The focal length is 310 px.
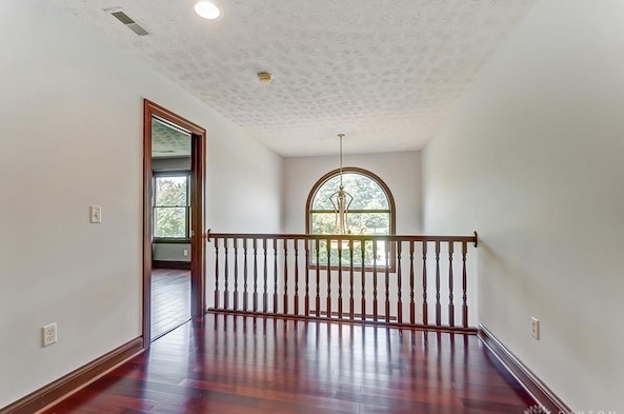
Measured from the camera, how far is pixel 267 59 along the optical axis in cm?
241

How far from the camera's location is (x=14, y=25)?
1.56 metres

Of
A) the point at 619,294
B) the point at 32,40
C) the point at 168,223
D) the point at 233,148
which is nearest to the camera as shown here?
the point at 619,294

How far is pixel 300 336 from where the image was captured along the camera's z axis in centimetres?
269

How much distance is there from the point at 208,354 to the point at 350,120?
3037 mm

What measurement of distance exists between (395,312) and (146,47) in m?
5.37

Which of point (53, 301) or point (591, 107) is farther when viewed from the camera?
point (53, 301)

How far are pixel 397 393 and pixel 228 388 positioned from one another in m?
1.01

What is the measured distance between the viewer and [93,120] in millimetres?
2012

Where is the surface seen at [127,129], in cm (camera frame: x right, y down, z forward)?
(-140, -59, 230)

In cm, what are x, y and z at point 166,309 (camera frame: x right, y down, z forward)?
(-170, 119, 354)

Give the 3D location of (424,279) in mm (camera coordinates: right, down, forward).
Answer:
(1071, 695, 2983)

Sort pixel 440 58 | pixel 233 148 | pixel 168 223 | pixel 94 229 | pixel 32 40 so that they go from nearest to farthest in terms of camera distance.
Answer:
1. pixel 32 40
2. pixel 94 229
3. pixel 440 58
4. pixel 233 148
5. pixel 168 223

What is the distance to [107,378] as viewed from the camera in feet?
6.44

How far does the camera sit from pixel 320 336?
2.70m

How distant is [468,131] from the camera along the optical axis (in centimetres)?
303

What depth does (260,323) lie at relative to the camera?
3012 mm

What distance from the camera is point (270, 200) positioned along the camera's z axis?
18.2ft

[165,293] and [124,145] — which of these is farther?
[165,293]

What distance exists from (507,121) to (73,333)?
3.16 m

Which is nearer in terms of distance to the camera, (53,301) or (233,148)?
(53,301)

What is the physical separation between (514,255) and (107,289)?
2807mm

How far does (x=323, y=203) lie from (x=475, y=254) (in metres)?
3.60
